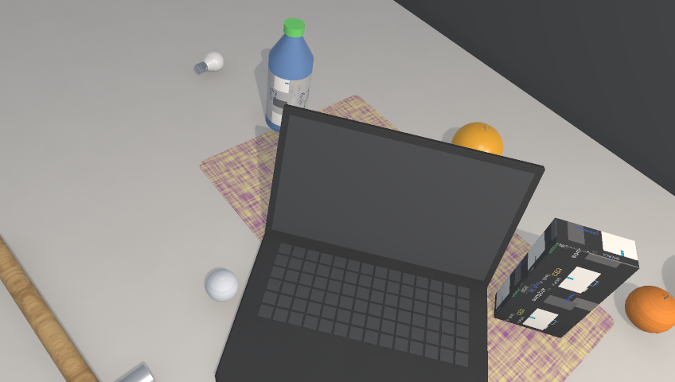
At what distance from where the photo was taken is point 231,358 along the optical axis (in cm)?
58.7

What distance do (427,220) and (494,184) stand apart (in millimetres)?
96

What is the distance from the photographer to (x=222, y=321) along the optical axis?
0.627m

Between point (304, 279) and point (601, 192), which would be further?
point (601, 192)

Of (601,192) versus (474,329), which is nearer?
(474,329)

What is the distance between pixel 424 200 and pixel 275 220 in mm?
201

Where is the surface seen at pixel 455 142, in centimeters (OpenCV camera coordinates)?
(19.1, -7.8, 82.7)

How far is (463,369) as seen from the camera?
620 mm

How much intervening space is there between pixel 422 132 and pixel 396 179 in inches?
11.78

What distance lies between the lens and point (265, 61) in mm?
969

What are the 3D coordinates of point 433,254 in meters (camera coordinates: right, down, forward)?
(0.128, 0.084, 0.684)

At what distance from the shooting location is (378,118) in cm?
91.0

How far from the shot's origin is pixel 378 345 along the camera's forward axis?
623 mm

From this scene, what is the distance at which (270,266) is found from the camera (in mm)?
672

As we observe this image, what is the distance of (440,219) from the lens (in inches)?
25.71

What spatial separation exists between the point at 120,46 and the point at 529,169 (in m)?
0.745

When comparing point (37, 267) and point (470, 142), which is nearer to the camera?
point (37, 267)
